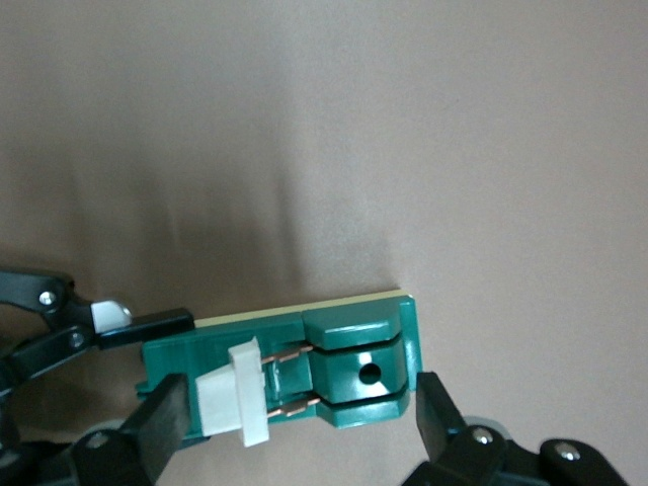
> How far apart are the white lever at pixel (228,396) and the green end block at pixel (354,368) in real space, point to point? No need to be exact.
approx 5 cm
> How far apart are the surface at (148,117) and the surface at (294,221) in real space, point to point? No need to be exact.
approx 9 cm
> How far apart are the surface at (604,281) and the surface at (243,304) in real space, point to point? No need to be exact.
approx 20 cm
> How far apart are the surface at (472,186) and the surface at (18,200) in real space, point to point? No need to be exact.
approx 22 cm
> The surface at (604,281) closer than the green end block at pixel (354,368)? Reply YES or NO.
NO
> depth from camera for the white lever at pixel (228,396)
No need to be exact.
About 15 cm.
